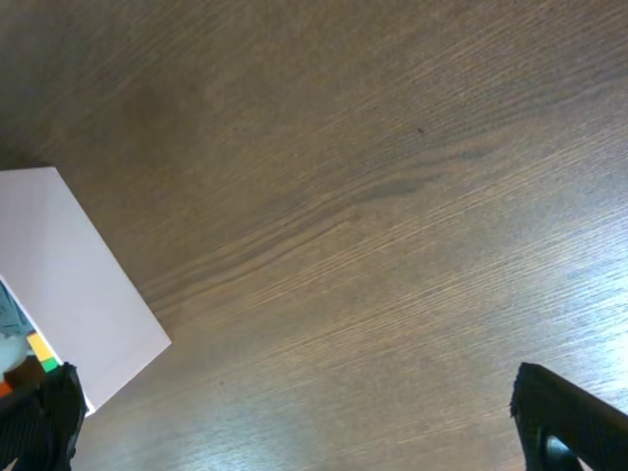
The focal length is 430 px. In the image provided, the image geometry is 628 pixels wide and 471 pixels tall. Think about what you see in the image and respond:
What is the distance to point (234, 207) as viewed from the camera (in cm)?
32.9

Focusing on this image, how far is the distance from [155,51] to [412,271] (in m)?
0.26

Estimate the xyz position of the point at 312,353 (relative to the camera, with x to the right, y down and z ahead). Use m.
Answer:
(-0.002, 0.096, 0.344)

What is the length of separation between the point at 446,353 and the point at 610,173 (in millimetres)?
162

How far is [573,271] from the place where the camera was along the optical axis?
0.29 metres

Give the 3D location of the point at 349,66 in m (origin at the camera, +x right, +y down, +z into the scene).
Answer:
(0.024, -0.116, 0.292)

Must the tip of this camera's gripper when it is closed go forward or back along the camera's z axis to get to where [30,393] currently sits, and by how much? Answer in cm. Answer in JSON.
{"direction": "back", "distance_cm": 2.0}

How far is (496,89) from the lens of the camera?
0.28 meters

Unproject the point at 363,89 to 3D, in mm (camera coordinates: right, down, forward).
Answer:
(33, -100, 294)

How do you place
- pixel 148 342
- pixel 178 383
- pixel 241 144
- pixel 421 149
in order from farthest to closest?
pixel 178 383 > pixel 148 342 > pixel 241 144 > pixel 421 149

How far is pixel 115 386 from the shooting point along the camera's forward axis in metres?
0.29

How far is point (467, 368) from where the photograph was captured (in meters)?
0.32

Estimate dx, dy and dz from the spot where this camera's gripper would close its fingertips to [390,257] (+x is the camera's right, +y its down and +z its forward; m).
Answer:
(0.062, -0.019, 0.220)

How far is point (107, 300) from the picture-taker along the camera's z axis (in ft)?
1.07

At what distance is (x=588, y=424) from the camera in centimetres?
7.4

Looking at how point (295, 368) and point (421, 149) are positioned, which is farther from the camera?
point (295, 368)

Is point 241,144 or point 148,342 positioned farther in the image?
point 148,342

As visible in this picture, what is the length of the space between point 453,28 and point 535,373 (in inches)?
9.84

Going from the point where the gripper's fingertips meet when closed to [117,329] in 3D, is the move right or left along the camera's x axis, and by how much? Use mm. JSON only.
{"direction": "left", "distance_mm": 147}

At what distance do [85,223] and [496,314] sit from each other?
334mm

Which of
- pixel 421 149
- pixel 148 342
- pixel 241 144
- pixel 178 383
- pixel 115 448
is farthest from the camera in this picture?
pixel 115 448

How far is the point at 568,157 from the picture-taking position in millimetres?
280

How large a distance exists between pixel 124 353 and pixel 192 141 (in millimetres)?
171

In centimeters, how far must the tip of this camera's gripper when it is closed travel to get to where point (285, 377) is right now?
27.2

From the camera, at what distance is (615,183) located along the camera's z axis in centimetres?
27.9

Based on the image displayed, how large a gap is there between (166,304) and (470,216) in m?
0.25

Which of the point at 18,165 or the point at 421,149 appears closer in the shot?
the point at 421,149
